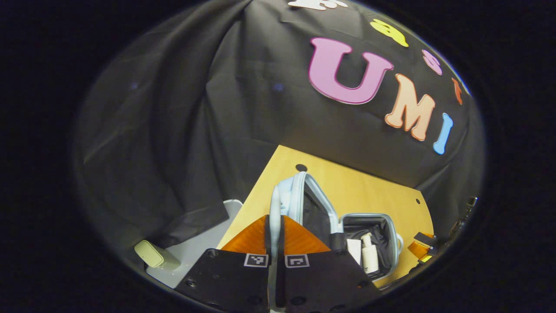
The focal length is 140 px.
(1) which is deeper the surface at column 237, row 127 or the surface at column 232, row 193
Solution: the surface at column 232, row 193
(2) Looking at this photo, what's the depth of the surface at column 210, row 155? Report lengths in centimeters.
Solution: The depth is 68.5 centimetres.
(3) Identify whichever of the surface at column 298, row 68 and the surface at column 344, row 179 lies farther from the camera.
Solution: The farther one is the surface at column 344, row 179.
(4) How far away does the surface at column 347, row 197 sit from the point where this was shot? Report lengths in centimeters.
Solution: 49.0 centimetres.
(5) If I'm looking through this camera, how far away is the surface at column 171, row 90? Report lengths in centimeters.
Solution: The surface at column 171, row 90 sits about 33.4 centimetres away.
